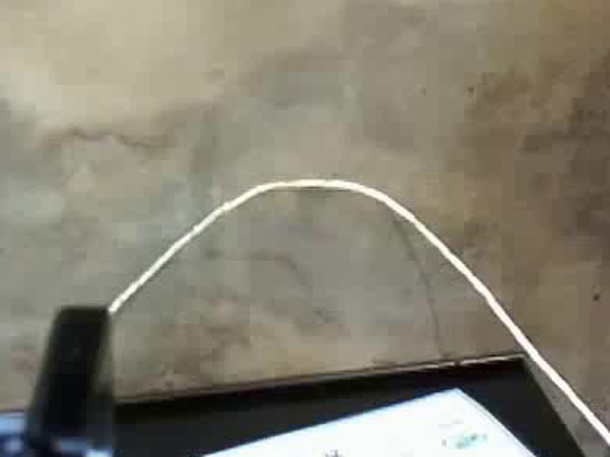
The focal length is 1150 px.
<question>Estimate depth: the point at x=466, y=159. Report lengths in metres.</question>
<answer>0.366</answer>
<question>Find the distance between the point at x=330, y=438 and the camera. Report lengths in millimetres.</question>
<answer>361</answer>
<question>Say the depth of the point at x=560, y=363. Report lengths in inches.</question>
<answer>15.8</answer>
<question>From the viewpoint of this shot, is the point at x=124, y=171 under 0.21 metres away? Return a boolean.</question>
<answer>false</answer>
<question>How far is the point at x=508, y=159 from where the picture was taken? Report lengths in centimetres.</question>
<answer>36.8</answer>
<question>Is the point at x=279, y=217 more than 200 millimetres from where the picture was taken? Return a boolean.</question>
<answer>true</answer>
